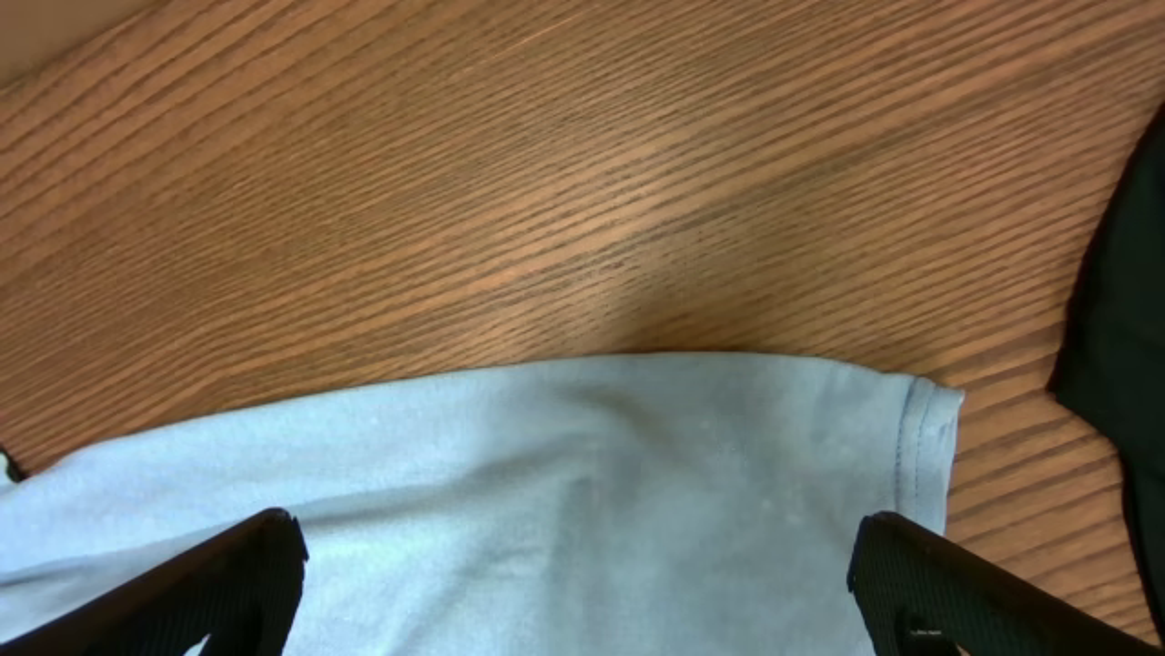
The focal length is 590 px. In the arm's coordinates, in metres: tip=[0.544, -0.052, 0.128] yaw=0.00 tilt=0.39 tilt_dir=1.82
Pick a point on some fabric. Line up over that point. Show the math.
Fabric: pixel (592, 503)
Spot straight below the gripper: (613, 399)
Offset right in the image ≈ -0.008 m
Offset up in the image ≈ -0.040 m
Image right, in the arm's axes = (cos(yaw), sin(yaw)) = (cos(0.00), sin(0.00)) = (1.000, 0.000)
Image up, in the arm's axes = (-sin(yaw), cos(yaw)) = (0.000, 1.000)
Move = offset right * image right + offset up * image up = -0.008 * (1.000, 0.000) + (-0.040) * (0.000, 1.000) = (-0.008, -0.040) m
New position = tip + move = (0.544, -0.052) + (-0.008, -0.040) = (0.536, -0.092) m
Length of the move = sqrt((-0.008)^2 + (-0.040)^2) = 0.041 m
Lined up already (within 0.02 m)? 0.041 >= 0.02, so no
